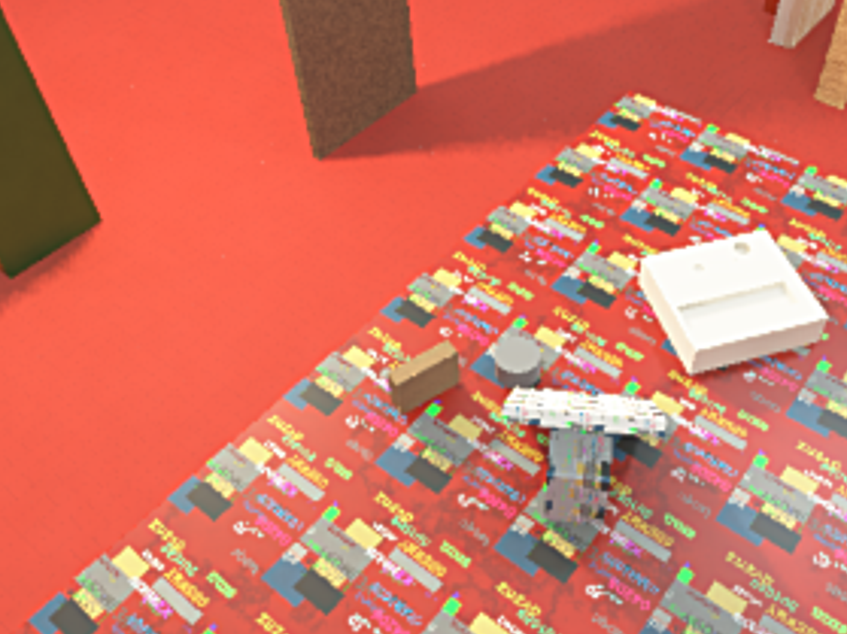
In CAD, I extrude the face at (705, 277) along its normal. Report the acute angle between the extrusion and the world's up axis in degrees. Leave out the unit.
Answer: 1
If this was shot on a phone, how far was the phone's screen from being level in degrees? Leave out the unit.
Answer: 41
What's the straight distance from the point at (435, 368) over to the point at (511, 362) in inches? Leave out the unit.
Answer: 4
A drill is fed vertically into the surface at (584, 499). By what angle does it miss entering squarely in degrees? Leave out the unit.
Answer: 90
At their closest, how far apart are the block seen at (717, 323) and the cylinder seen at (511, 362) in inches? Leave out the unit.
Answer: 7
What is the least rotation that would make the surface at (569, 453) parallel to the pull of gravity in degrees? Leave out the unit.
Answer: 90
